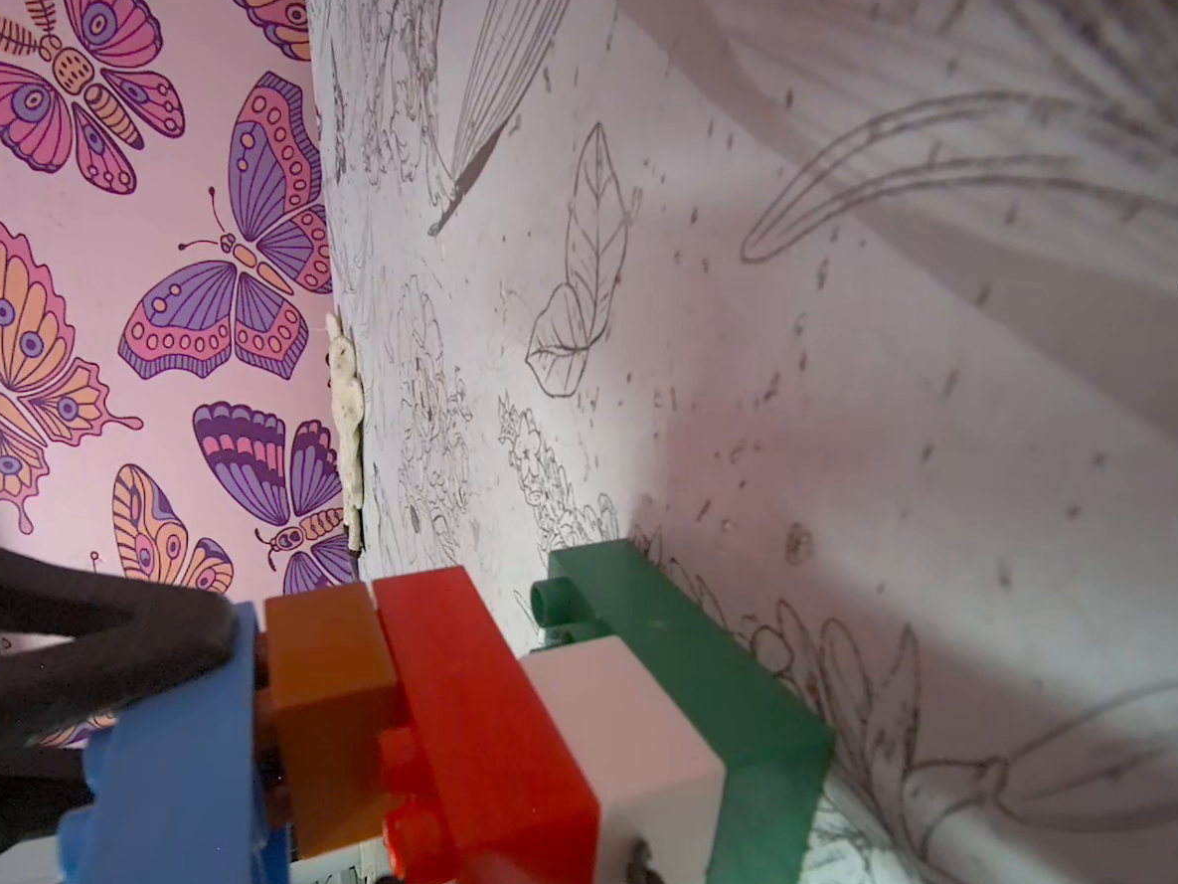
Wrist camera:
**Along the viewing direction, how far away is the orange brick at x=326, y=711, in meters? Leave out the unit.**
0.105

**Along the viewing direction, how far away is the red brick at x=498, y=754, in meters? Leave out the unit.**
0.095

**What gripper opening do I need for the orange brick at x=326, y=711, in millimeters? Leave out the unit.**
19

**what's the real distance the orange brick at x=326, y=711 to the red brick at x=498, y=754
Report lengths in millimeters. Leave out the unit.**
29

